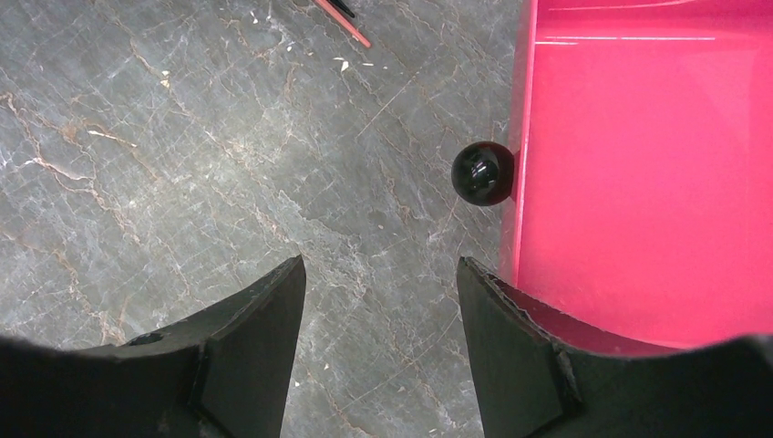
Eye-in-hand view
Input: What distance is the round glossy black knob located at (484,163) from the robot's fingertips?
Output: The gap is 2.7 inches.
